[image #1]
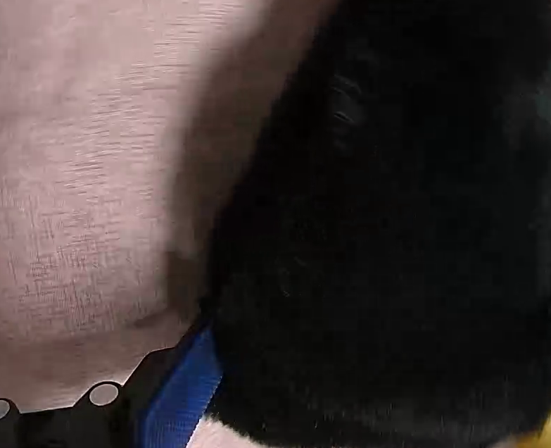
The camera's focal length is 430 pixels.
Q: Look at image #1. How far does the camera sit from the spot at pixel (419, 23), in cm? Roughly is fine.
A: 11
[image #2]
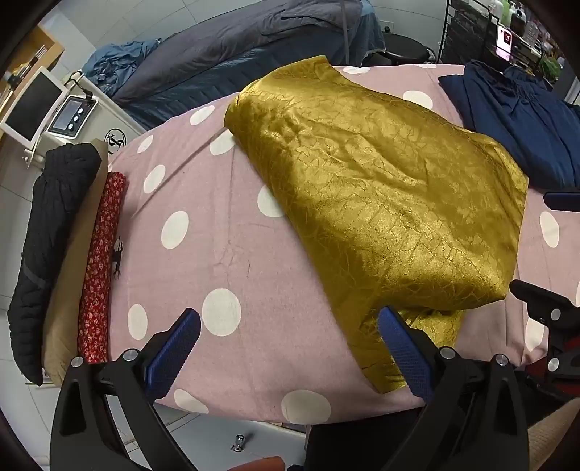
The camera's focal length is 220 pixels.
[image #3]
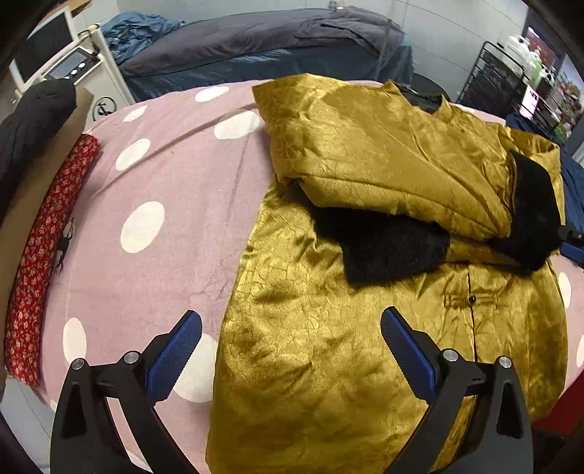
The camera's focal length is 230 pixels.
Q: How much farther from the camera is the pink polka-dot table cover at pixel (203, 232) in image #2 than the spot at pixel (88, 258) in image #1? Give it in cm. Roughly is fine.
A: 27
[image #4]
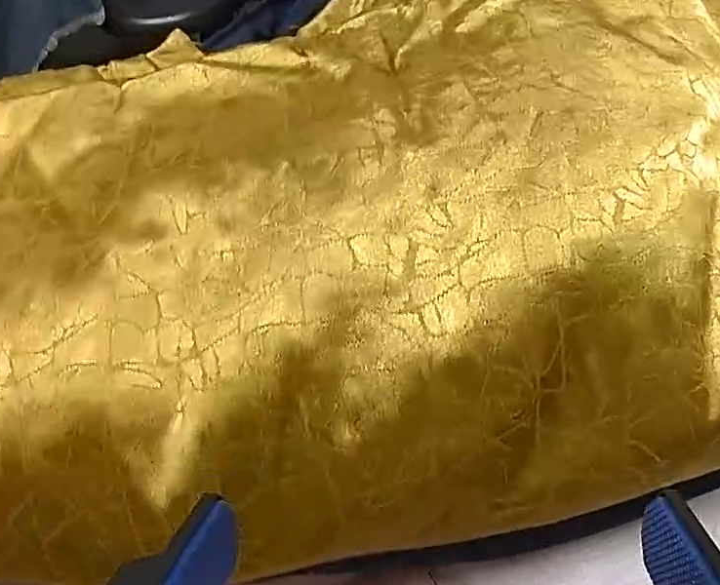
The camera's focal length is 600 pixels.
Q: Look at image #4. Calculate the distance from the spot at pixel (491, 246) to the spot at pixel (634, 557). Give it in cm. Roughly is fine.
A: 18
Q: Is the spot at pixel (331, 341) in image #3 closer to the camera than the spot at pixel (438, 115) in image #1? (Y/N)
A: N
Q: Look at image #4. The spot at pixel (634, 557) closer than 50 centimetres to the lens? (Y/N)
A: Y
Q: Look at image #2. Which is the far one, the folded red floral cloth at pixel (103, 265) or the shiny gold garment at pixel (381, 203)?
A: folded red floral cloth
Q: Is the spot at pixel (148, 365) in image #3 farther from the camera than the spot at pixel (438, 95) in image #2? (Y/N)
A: N
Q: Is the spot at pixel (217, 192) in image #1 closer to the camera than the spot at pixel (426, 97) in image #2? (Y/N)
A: Y
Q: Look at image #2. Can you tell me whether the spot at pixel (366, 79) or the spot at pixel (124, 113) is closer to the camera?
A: spot at pixel (366, 79)
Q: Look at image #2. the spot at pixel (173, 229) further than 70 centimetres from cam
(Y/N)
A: N
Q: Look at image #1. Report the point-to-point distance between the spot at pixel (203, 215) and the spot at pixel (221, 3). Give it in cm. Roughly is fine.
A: 7
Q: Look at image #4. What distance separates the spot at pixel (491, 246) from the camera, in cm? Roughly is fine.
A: 17
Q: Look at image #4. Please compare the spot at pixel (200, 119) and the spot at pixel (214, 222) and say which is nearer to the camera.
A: spot at pixel (214, 222)
